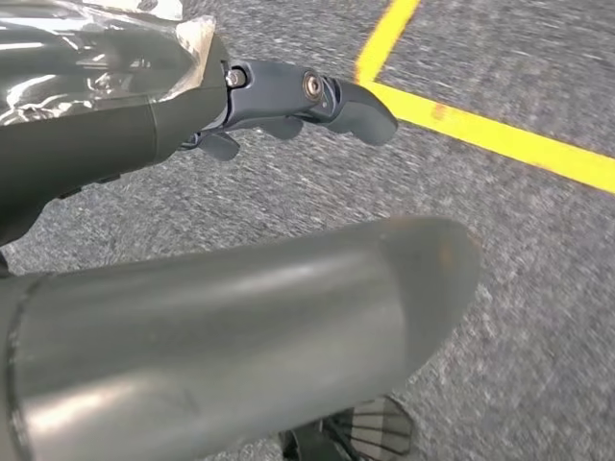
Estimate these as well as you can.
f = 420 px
Prompt: distance point (347,26) and point (326,207)
(A) 132 millimeters (B) 287 millimeters
Response: (B) 287 millimeters

Prompt: Guess how far point (333,180) is from the lens.
(A) 608 millimeters (B) 1200 millimeters (C) 2369 millimeters
Response: (A) 608 millimeters

Prompt: Camera-to-point (326,207) range?
(A) 606 millimeters (B) 1034 millimeters
Response: (A) 606 millimeters

